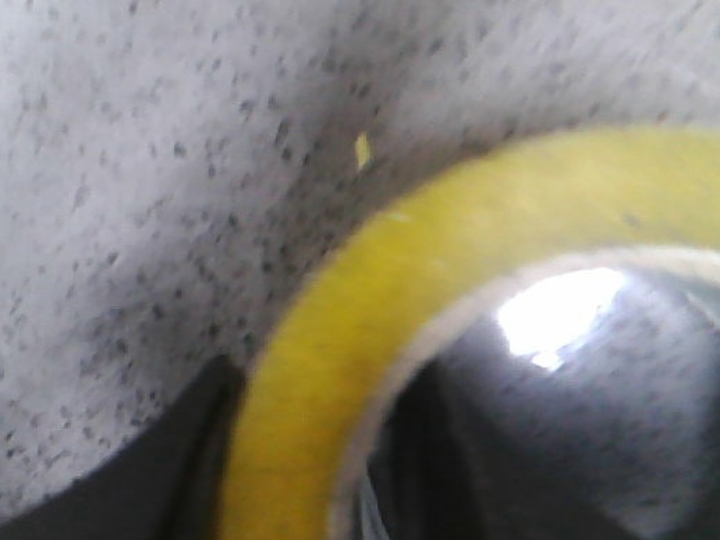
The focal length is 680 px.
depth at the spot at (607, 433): 135 millimeters
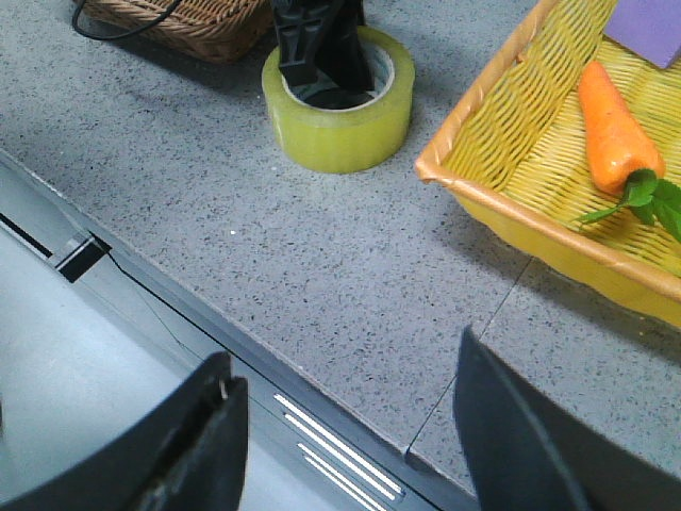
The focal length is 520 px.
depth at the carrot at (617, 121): 343 millimeters
